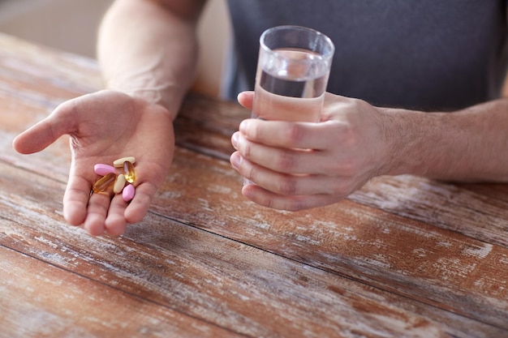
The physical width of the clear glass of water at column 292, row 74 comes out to 6.2 cm.
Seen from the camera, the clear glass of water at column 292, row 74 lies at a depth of 77.9 cm.
